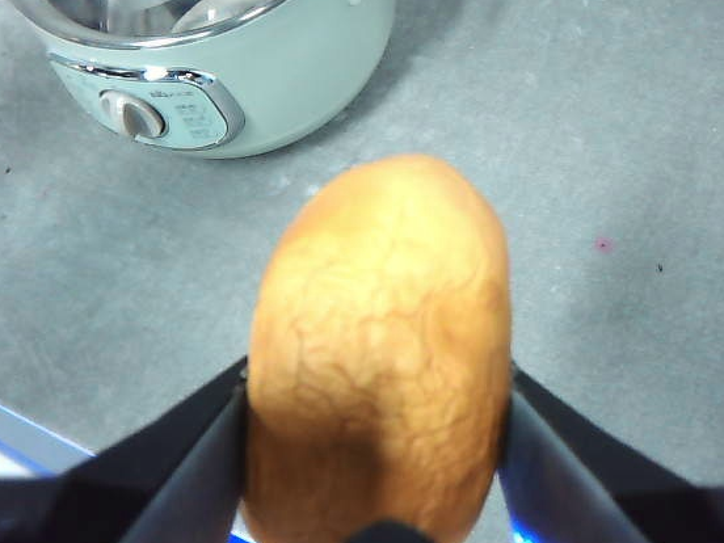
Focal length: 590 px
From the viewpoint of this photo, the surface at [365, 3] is 0.369 m away.
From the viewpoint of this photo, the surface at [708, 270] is 0.366 m away.
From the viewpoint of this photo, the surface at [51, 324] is 0.424 m away.
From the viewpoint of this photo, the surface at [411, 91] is 0.447 m away.
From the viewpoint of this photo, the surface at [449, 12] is 0.467 m away.
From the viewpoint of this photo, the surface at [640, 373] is 0.352 m away.
